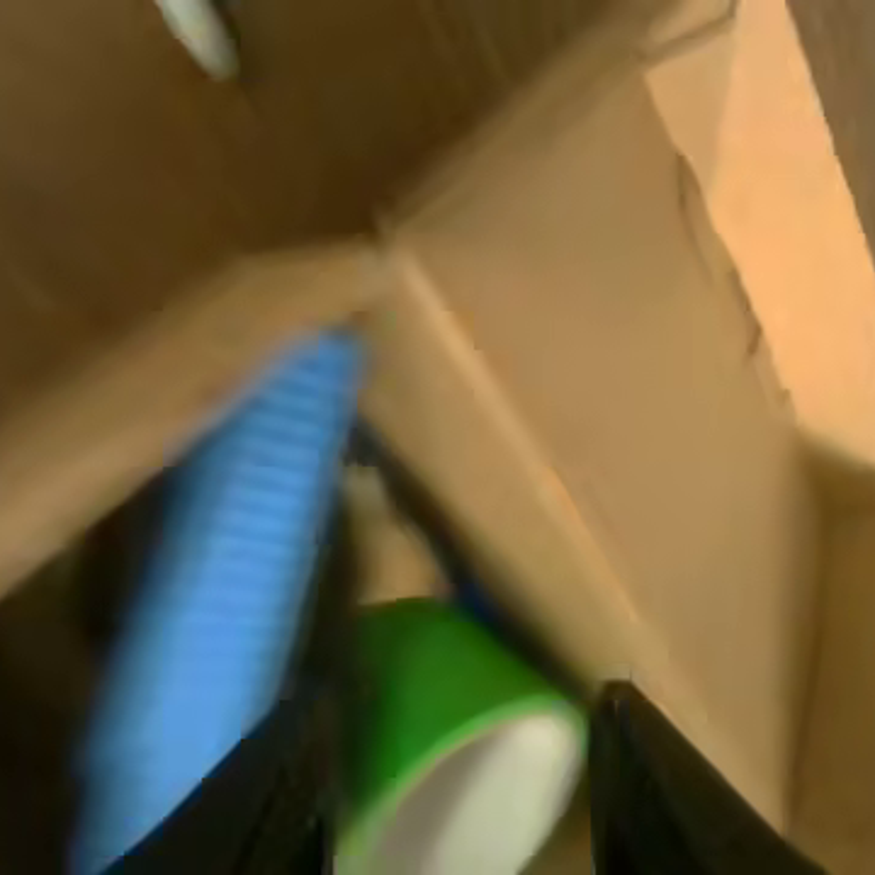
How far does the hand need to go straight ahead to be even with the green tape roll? Looks like 7.0 cm.
